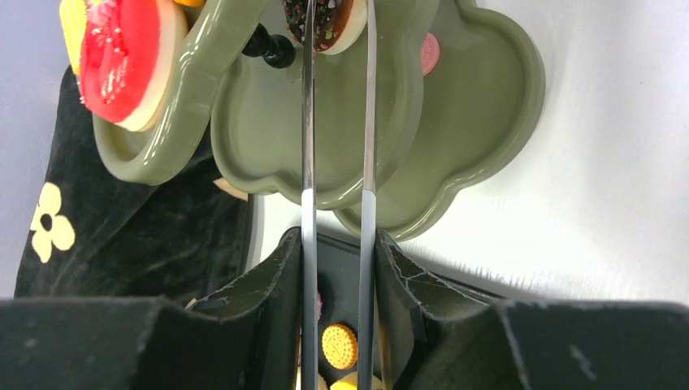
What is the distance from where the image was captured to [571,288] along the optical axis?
0.26 meters

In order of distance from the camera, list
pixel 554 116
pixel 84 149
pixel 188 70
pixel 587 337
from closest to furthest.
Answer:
1. pixel 587 337
2. pixel 188 70
3. pixel 554 116
4. pixel 84 149

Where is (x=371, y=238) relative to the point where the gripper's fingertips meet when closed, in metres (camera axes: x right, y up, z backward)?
(0.012, 0.001, 0.021)

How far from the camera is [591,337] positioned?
0.03 metres

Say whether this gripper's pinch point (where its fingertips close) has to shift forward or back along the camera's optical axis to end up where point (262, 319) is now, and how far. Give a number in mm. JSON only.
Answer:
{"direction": "back", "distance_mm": 92}

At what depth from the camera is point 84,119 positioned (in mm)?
434

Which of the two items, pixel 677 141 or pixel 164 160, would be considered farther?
pixel 677 141

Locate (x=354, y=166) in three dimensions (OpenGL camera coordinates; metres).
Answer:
(0.007, 0.018, -0.215)

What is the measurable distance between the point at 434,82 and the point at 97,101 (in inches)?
9.97

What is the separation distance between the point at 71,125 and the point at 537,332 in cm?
56.4

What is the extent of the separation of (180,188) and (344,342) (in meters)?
0.28

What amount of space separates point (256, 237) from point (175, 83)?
395 millimetres

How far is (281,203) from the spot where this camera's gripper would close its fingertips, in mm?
354

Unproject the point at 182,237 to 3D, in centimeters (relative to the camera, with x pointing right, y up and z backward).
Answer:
(-20.8, -5.4, -45.5)

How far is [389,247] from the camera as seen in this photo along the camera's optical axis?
117 millimetres

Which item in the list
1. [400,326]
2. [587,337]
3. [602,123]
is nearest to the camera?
[587,337]

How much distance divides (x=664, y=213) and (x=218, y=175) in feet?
1.51

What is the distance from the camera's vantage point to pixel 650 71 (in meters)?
0.24

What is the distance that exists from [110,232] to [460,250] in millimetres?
405

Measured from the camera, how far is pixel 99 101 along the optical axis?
0.547 ft

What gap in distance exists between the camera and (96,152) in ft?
1.40

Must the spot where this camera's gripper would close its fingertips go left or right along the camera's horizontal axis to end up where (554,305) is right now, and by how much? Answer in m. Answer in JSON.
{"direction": "right", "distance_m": 0.023}

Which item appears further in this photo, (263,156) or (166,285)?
(166,285)

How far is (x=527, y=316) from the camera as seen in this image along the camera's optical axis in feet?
0.11

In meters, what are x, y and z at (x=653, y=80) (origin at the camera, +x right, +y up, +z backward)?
(0.210, 0.078, -0.235)

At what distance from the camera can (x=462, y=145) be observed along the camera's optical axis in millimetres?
306
